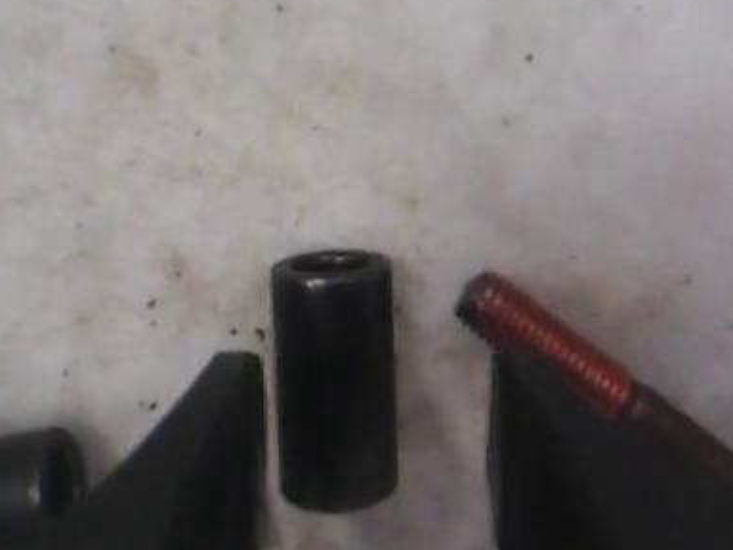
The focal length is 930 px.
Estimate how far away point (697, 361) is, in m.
0.148
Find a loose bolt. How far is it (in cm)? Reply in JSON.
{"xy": [655, 419], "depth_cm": 13.9}
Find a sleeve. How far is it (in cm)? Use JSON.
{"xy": [335, 379], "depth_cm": 13.2}
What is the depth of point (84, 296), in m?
0.146
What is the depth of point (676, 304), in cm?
14.7
